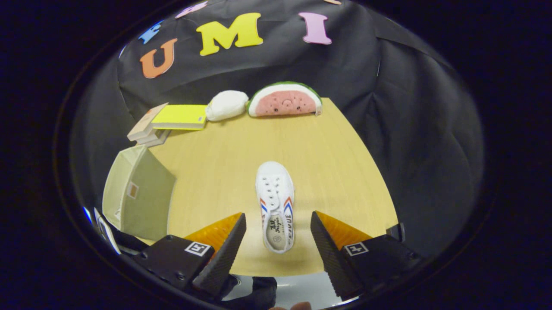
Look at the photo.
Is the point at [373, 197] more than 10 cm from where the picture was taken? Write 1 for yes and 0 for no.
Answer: 1
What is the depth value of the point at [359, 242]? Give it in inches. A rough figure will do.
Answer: It's 3 in away.
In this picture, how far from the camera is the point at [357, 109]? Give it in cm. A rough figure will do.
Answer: Estimated at 78 cm.
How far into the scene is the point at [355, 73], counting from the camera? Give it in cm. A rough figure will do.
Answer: Its depth is about 56 cm.
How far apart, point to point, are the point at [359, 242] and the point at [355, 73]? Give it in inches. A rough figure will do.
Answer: Approximately 35 in.
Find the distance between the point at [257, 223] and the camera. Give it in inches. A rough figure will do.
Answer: Looks like 10 in.
